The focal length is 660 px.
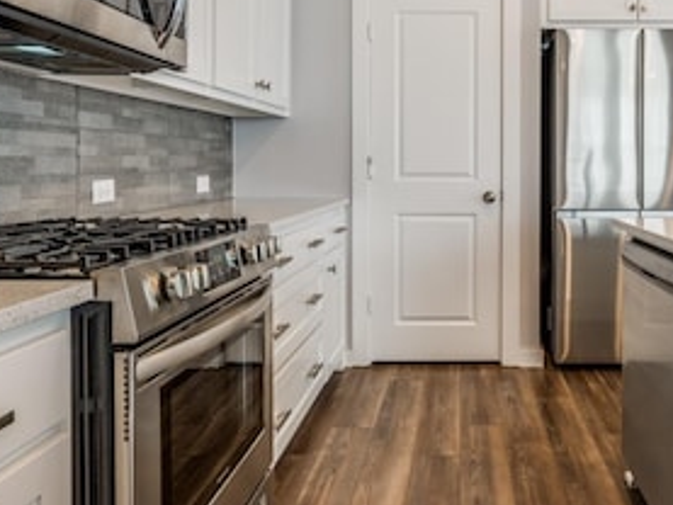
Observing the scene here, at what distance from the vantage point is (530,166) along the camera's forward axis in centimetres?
335

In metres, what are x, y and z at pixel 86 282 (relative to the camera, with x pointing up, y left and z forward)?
(-0.04, 0.37, 1.15)

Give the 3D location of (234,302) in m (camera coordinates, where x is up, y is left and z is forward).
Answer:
(-0.10, 0.21, 1.62)

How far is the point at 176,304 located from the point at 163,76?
0.99 metres

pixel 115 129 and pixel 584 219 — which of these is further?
pixel 584 219

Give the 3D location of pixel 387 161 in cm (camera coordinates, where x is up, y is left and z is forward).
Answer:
(49, -29, 348)

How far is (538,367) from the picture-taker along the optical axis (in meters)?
3.40

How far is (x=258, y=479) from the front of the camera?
6.16 feet

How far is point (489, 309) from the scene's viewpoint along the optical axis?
347cm

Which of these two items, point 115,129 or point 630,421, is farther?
point 115,129

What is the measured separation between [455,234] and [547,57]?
105 centimetres

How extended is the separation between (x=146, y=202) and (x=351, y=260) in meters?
1.20

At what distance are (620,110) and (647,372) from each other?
1.71 meters

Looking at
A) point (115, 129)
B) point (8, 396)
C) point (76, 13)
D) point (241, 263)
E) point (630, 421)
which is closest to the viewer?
point (8, 396)

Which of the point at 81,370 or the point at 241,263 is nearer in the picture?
the point at 81,370

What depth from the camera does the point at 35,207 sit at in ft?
6.73

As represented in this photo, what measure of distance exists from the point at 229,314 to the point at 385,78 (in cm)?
218

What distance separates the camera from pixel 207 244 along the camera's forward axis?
1.55 metres

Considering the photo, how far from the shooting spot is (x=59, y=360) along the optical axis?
3.69ft

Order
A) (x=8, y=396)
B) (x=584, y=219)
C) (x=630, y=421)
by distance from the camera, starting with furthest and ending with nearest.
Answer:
(x=584, y=219) > (x=630, y=421) > (x=8, y=396)

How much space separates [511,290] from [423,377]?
24.8 inches

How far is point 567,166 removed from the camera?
3146mm

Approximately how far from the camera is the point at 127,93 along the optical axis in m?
2.42
